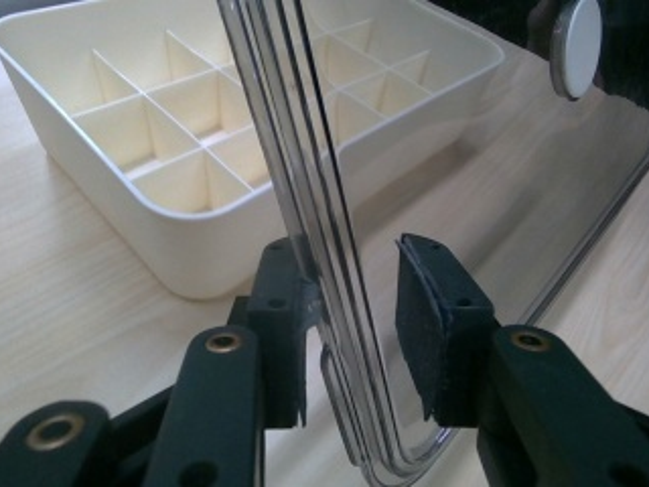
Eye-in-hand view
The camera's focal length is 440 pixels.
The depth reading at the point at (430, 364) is 8.2 cm.
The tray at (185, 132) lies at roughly 25.3 cm from the camera.
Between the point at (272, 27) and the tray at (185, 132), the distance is 20.1 cm.
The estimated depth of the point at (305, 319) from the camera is 8.5 cm.
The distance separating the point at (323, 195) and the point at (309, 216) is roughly 0.4 cm.
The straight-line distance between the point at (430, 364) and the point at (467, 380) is 0.7 cm.
